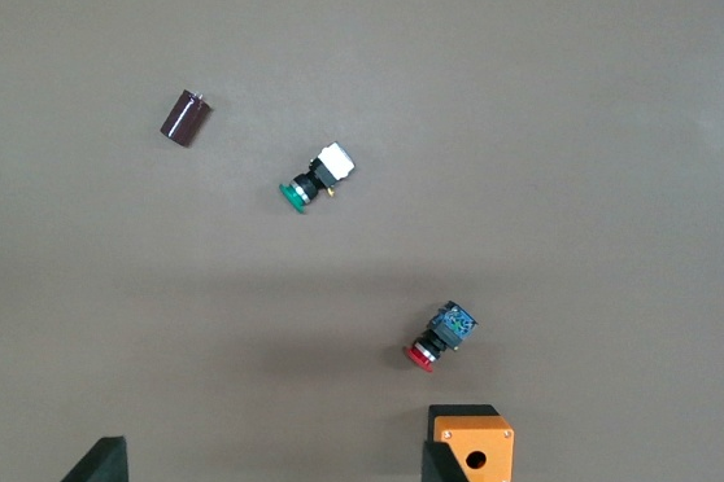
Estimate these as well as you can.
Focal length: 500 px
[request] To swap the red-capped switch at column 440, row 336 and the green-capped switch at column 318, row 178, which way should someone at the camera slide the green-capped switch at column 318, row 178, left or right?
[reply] right
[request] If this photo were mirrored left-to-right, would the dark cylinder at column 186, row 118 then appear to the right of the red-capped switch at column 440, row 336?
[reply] yes
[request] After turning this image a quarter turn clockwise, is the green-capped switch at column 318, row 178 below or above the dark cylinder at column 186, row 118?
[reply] below
